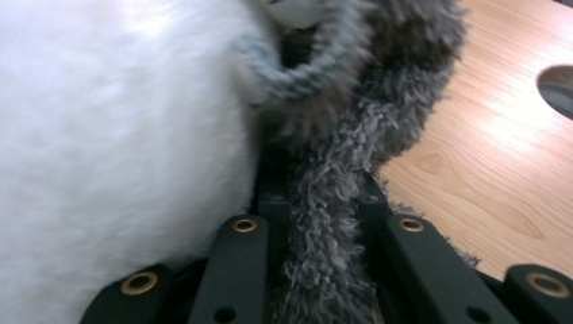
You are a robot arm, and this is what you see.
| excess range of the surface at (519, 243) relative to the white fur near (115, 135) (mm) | 71 |
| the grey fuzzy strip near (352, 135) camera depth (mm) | 77 |
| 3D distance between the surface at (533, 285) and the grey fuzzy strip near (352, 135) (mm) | 47 |
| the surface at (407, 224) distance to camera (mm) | 74 |
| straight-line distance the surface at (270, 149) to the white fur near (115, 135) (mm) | 38 |
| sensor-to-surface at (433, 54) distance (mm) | 74 |
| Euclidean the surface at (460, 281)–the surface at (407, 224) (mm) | 21 |
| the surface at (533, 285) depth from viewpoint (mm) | 53 |
